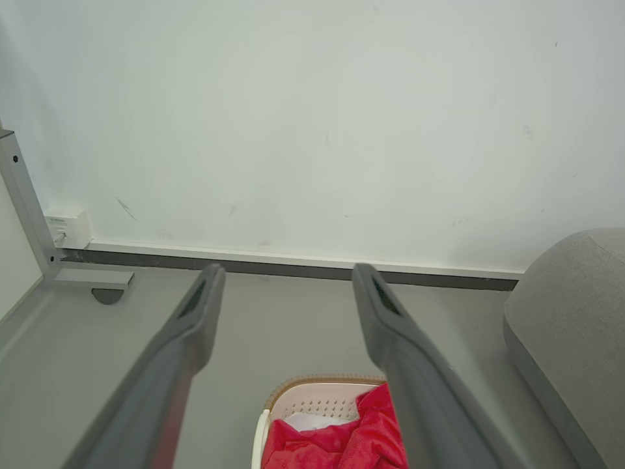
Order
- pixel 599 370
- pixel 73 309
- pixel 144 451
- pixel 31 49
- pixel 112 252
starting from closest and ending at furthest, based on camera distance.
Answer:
pixel 144 451
pixel 599 370
pixel 31 49
pixel 73 309
pixel 112 252

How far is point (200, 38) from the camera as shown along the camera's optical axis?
22.85 inches

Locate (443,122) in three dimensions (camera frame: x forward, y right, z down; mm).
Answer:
(698, 274, -236)

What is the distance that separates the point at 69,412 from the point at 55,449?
60 millimetres

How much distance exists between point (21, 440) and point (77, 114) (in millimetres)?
618

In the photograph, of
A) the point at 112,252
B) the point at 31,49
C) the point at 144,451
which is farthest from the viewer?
the point at 112,252

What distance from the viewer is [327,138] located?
27.39 inches

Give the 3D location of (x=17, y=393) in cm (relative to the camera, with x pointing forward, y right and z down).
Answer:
(48.5, -52.4, 28.4)

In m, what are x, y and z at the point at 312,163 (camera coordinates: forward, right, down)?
(0.722, 0.000, -0.159)

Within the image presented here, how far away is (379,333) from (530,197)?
35.07 inches

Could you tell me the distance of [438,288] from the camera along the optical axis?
91.8 cm

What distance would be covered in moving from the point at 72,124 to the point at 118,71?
0.531ft

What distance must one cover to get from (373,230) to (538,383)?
44.9cm

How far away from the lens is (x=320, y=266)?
853 millimetres

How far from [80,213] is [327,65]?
0.656 m

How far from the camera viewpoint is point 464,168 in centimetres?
75.4

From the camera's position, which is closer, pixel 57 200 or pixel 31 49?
pixel 31 49

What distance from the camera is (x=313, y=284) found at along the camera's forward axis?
858mm

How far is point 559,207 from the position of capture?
82.6 centimetres

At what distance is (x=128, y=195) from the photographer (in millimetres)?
722

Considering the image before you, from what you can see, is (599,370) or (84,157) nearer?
(599,370)

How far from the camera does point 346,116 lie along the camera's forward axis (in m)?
0.675

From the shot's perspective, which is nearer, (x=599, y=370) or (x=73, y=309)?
(x=599, y=370)
